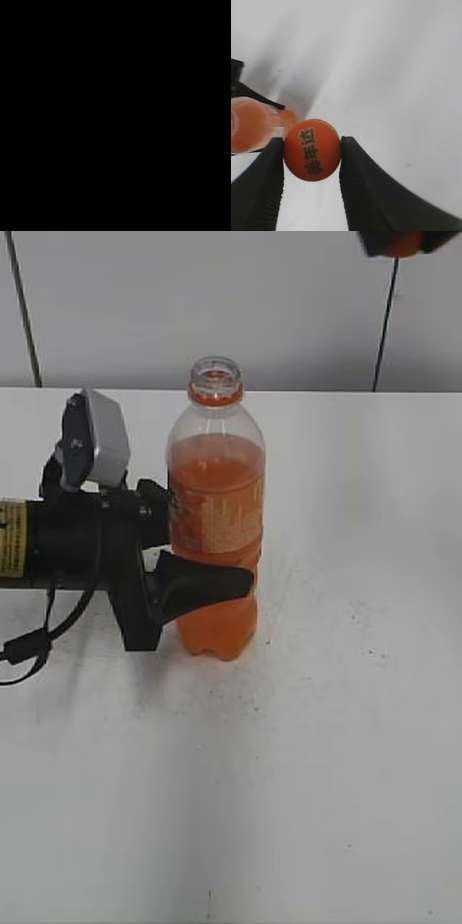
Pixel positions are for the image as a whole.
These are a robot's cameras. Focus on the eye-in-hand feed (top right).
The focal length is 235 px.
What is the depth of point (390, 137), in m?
0.396
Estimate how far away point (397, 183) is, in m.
0.080
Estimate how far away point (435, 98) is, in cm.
39.2
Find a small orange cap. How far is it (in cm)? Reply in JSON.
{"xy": [312, 149], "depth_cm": 11.2}
